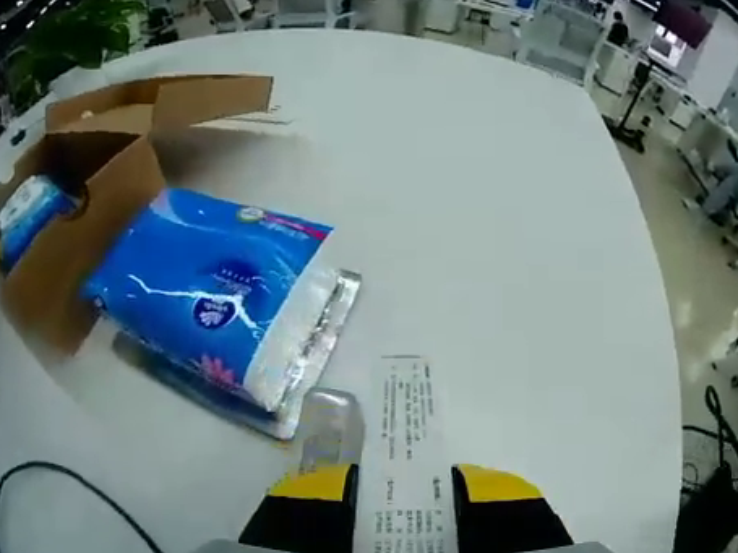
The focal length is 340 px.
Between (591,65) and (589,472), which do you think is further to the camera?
(591,65)

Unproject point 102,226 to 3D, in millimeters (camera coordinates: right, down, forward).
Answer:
(-189, -42, 188)

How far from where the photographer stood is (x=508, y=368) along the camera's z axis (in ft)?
0.646

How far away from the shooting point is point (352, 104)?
1.353ft

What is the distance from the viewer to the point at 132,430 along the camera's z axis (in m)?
0.162

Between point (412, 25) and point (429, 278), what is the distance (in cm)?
368.3

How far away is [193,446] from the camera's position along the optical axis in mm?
160

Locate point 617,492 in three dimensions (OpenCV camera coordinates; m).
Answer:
(0.158, 0.133, 0.142)

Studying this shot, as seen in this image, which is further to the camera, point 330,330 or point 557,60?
point 557,60

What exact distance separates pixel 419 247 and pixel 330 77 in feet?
1.293

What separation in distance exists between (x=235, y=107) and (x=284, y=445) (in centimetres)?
28.5

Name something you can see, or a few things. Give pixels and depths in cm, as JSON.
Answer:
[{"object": "printed white strip", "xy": [404, 503], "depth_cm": 7.4}, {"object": "blue tissue pack", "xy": [221, 299], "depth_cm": 14.3}, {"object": "white table", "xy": [498, 242], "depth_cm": 26.5}]

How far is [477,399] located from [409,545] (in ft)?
0.439

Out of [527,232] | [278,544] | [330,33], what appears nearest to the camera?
[278,544]

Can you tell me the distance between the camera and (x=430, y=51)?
0.640 metres

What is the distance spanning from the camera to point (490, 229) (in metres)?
0.274

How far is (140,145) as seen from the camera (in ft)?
0.651

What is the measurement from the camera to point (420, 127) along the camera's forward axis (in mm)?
379
